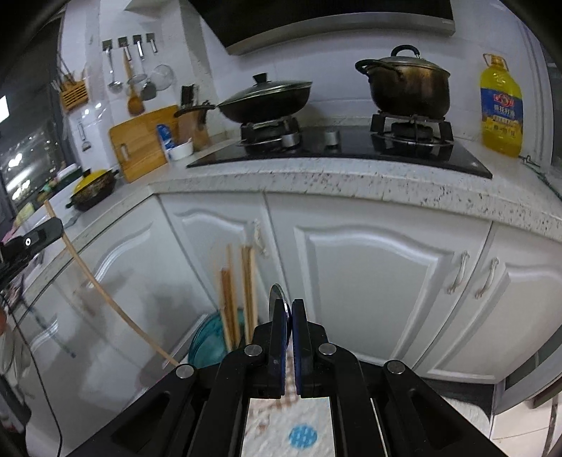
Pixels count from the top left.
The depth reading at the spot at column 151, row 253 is 26.4 inches.
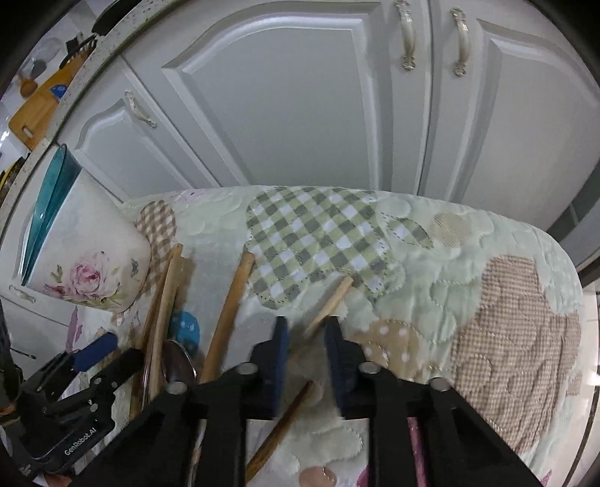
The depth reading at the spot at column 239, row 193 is 7.3 inches.
